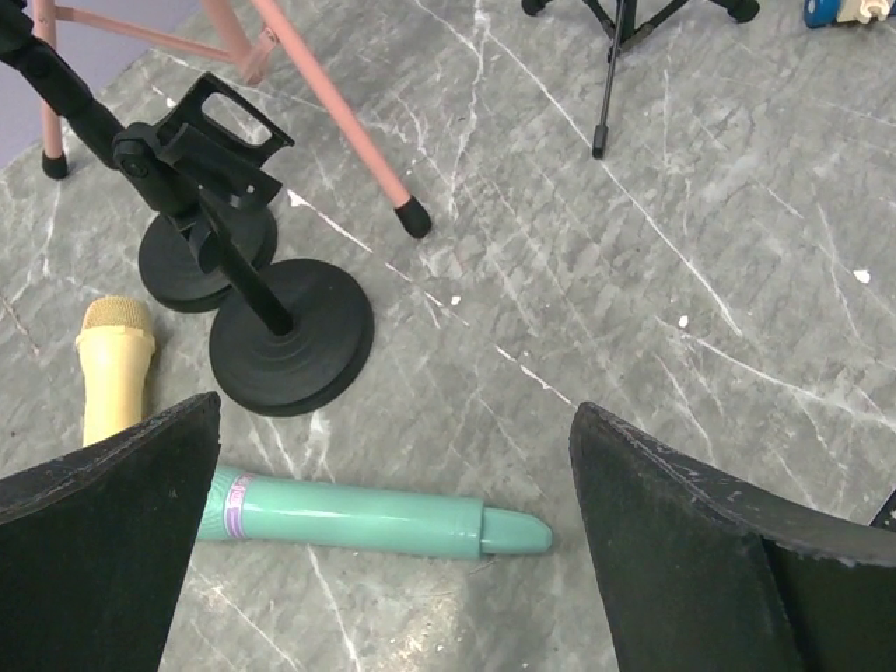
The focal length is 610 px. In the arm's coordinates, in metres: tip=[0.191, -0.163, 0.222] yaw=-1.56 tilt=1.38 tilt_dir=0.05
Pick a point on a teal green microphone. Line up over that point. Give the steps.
Teal green microphone: pixel (261, 507)
Spot straight below the gripper: (477, 542)
Error right in the picture ≈ -0.118 m
Error up in the picture ≈ 0.019 m
Picture right, in the arm's axes = (cos(yaw), sin(yaw)) = (cos(-1.56), sin(-1.56)) = (0.011, -1.000)
Picture up, in the arm's axes = (-sin(yaw), cos(yaw)) = (1.000, 0.011)
Move = error right * picture right + error up * picture up = -0.118 * (0.011, -1.000) + 0.019 * (1.000, 0.011) = (0.018, 0.118) m
New position = tip + move = (0.191, -0.163) + (0.018, 0.118) = (0.209, -0.045) m
Distance to move = sqrt(0.018^2 + 0.118^2) = 0.119 m
Lined up before the move (within 0.02 m)? 0.119 >= 0.02, so no
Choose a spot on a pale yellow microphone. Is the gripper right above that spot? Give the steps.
Pale yellow microphone: pixel (116, 342)
Spot straight below the gripper: (477, 542)
Error right in the picture ≈ -0.232 m
Error up in the picture ≈ 0.129 m
Picture right, in the arm's axes = (cos(yaw), sin(yaw)) = (cos(-1.56), sin(-1.56)) = (0.011, -1.000)
Picture up, in the arm's axes = (-sin(yaw), cos(yaw)) = (1.000, 0.011)
Move = error right * picture right + error up * picture up = -0.232 * (0.011, -1.000) + 0.129 * (1.000, 0.011) = (0.126, 0.233) m
New position = tip + move = (0.191, -0.163) + (0.126, 0.233) = (0.317, 0.070) m
Distance to move = sqrt(0.126^2 + 0.233^2) = 0.265 m
Lined up (within 0.02 m)? 0.265 >= 0.02, so no
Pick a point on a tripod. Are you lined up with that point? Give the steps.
Tripod: pixel (619, 28)
Spot straight below the gripper: (477, 542)
Error right in the picture ≈ 0.120 m
Error up in the picture ≈ 0.362 m
Picture right, in the arm's axes = (cos(yaw), sin(yaw)) = (cos(-1.56), sin(-1.56)) = (0.011, -1.000)
Picture up, in the arm's axes = (-sin(yaw), cos(yaw)) = (1.000, 0.011)
Move = error right * picture right + error up * picture up = 0.120 * (0.011, -1.000) + 0.362 * (1.000, 0.011) = (0.363, -0.116) m
New position = tip + move = (0.191, -0.163) + (0.363, -0.116) = (0.554, -0.279) m
Distance to move = sqrt(0.363^2 + (-0.116)^2) = 0.381 m
Lined up (within 0.02 m)? 0.381 >= 0.02, so no
